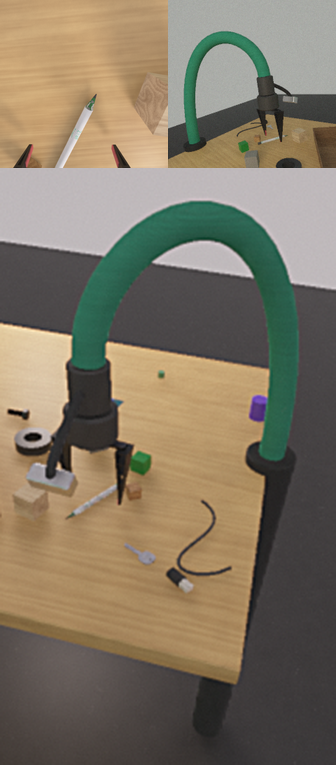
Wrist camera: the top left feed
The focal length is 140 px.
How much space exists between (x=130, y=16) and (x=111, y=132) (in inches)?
4.20

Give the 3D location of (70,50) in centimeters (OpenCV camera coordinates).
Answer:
(-1.1, -2.7, 11.0)

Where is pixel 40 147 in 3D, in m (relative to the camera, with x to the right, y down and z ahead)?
(-0.048, 0.070, 0.148)

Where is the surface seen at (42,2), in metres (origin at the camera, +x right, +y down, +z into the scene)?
(-0.030, -0.058, 0.096)

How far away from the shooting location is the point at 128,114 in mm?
136

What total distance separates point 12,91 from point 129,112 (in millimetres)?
111

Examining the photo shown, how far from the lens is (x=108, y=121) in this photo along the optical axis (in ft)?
0.453

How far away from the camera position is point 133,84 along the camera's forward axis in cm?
12.4

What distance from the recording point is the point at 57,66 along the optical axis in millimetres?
115

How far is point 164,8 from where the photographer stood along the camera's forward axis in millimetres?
103

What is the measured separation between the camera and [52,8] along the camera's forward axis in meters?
0.098

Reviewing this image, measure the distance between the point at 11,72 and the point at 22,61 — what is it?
1.5cm

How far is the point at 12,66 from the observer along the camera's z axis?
0.369ft

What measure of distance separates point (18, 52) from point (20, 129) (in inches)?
3.12

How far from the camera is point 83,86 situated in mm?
123

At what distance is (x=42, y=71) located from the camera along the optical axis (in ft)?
0.379
